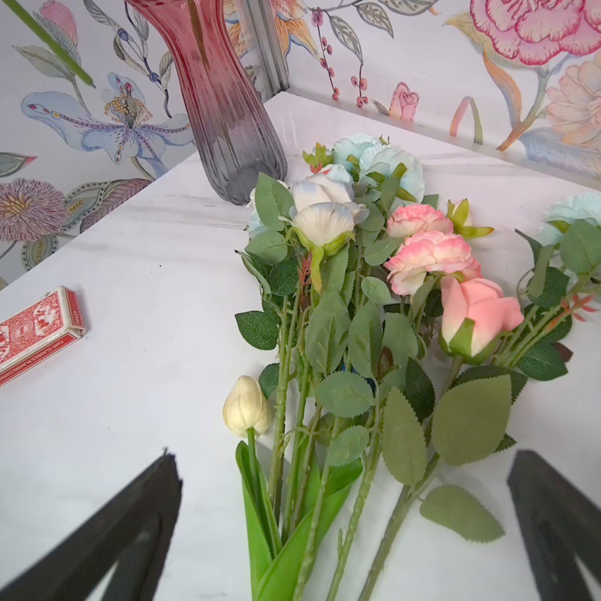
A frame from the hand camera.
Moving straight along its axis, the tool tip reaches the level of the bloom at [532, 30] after 36.0 cm.
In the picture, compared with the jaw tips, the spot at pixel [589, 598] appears lower.
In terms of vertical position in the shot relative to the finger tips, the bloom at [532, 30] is further up.
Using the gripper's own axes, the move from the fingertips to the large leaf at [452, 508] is 6.9 cm to the right, 12.6 cm down and 7.2 cm forward.
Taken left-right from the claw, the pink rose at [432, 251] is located 6.8 cm to the right.
